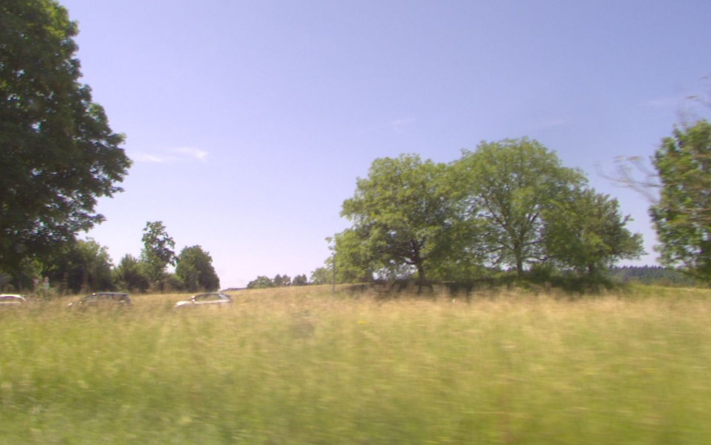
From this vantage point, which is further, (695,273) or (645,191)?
(695,273)

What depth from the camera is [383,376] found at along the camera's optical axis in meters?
5.70

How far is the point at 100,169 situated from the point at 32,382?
22.9 meters

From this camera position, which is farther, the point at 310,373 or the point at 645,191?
the point at 645,191

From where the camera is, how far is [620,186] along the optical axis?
10.9 metres

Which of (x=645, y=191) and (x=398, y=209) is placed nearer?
(x=645, y=191)

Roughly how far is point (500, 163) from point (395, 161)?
30.0 ft

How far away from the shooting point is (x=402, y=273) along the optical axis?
54.0 meters

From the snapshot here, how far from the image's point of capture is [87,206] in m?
27.8

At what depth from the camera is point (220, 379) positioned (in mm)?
6586

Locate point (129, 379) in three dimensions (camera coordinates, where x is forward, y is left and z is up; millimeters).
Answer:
(6774, 2596, -1728)

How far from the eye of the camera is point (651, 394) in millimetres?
5475

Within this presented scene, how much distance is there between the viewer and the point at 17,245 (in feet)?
69.7

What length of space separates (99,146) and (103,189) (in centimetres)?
229

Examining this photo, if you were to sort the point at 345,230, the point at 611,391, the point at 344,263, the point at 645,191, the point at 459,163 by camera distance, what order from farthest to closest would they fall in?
the point at 459,163, the point at 345,230, the point at 344,263, the point at 645,191, the point at 611,391

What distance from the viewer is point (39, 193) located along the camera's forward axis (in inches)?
797

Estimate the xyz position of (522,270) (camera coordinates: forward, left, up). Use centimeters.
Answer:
(6027, -1555, -439)

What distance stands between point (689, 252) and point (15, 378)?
2825cm

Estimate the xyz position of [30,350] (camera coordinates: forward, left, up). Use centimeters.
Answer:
(833, 466, -176)

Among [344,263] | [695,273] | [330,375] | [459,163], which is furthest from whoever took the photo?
[459,163]

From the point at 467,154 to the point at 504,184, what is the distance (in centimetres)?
541

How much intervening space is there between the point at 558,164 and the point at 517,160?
405cm

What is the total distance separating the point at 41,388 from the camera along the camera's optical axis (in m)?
6.65
